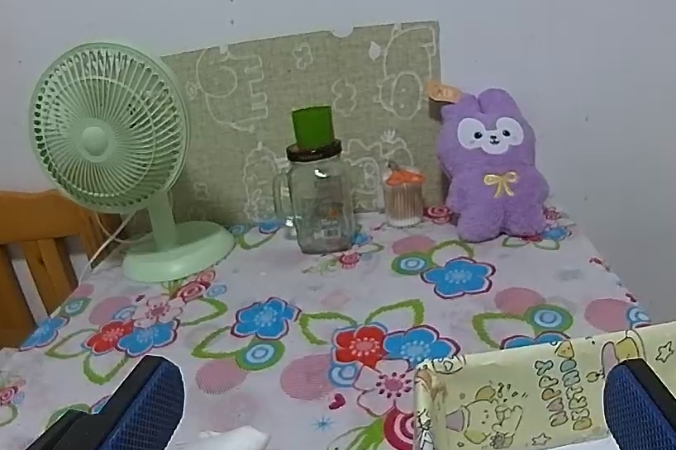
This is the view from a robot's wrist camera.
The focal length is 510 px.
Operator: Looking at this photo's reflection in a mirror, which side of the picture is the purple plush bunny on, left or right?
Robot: Left.
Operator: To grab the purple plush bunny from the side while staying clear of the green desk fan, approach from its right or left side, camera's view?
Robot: Right.
